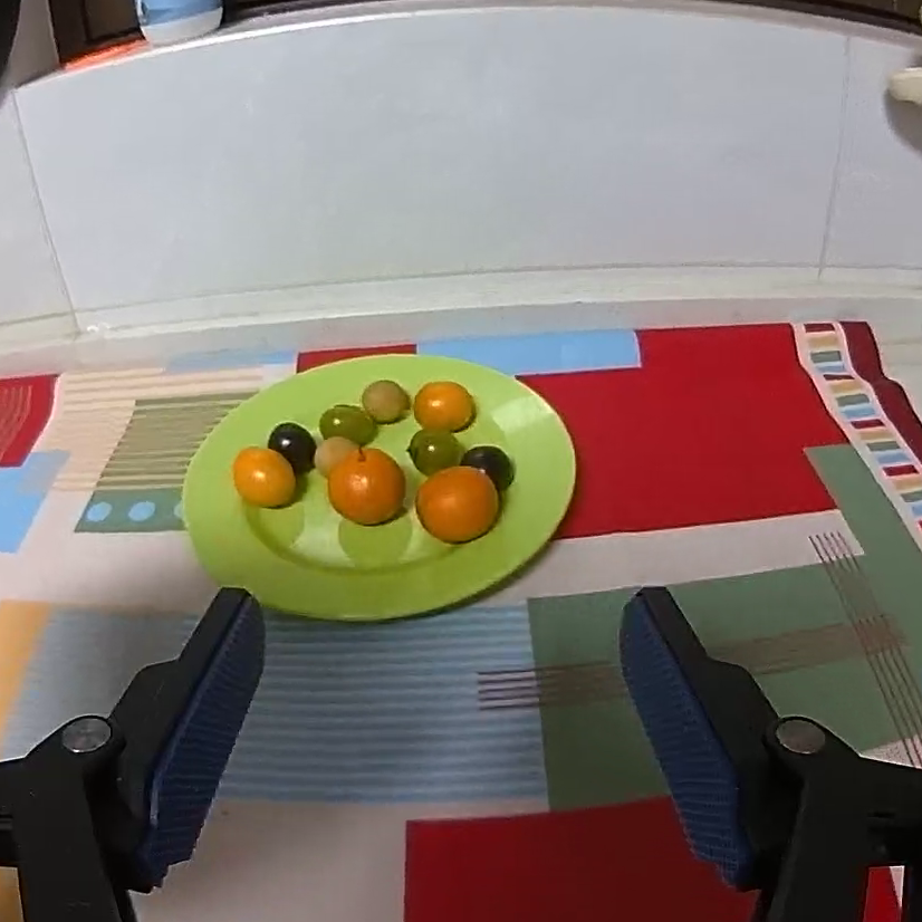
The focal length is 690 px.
nearest to cam (the dark fruit located at column 293, row 443|the orange fruit located at column 460, row 503) = orange fruit
breadth of the orange fruit located at column 460, row 503 (centimeters) = 4
depth of the green plate located at column 305, row 559 (centimeters) = 33
distance from the dark fruit located at column 293, row 443 to the green plate located at column 305, row 559 (centimeters) = 8
